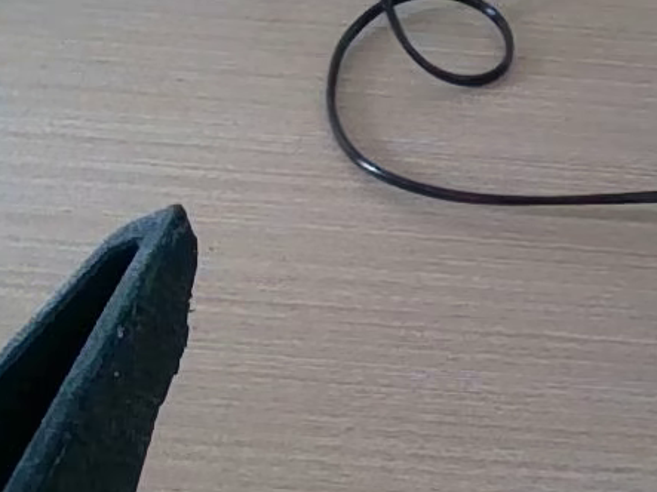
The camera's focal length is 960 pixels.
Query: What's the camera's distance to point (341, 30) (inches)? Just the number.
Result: 15.6
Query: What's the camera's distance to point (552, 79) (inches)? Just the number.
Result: 14.5
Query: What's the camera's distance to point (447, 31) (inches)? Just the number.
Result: 15.5
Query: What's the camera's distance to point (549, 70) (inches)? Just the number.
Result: 14.7
